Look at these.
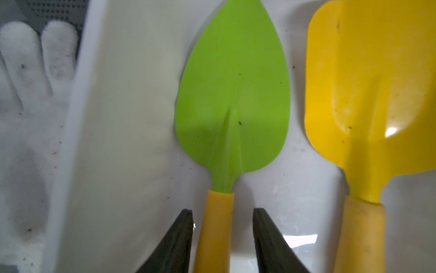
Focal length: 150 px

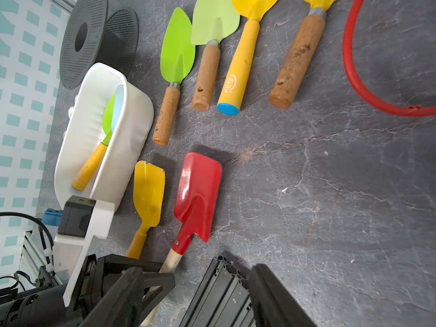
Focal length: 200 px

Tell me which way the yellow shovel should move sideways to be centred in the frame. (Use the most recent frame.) Right.
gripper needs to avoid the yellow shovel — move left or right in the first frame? Left.
